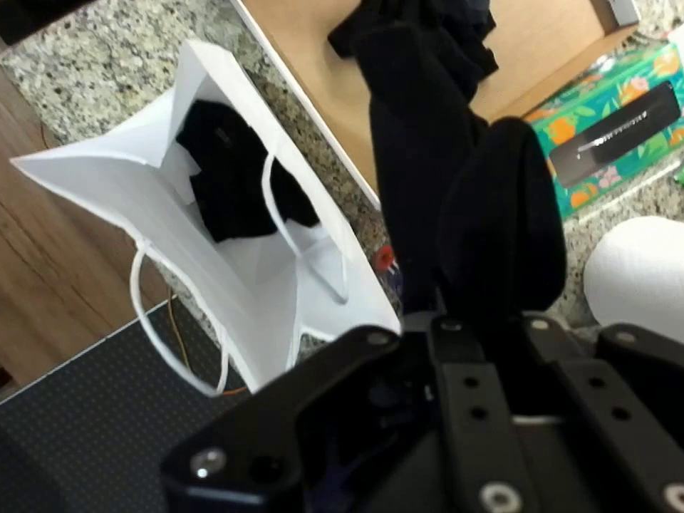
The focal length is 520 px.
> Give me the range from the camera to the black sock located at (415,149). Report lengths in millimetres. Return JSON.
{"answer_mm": 155}
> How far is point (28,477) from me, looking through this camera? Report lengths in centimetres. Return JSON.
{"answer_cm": 158.8}
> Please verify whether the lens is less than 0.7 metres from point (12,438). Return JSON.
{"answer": false}
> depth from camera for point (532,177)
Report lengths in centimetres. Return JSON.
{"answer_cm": 14.2}
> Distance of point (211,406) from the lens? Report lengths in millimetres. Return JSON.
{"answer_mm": 1618}
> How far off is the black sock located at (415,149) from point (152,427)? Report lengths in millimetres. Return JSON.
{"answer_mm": 1657}
